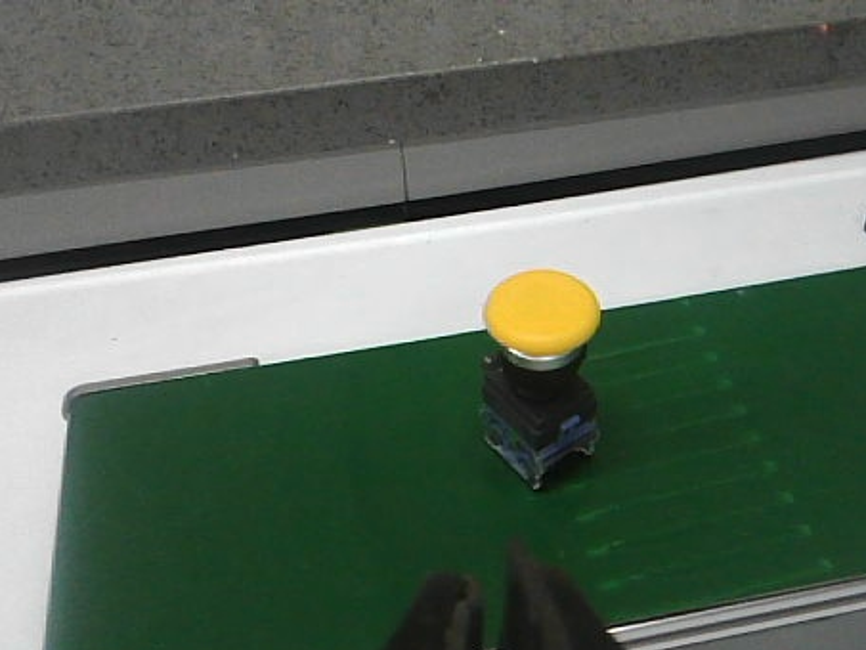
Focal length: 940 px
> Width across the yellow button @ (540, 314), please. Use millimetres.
37
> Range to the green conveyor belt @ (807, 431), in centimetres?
36.5
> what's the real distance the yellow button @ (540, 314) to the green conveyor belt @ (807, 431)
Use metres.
0.132
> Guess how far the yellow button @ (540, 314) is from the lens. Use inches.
11.8
